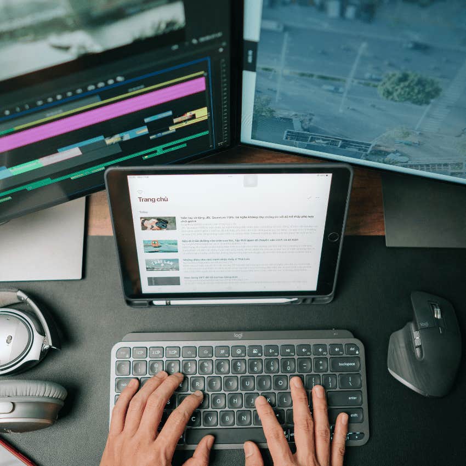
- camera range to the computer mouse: 0.722 m
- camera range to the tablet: 0.706 m
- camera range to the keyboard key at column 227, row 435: 0.706 m
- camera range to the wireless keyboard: 0.725 m
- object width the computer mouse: 0.083 m
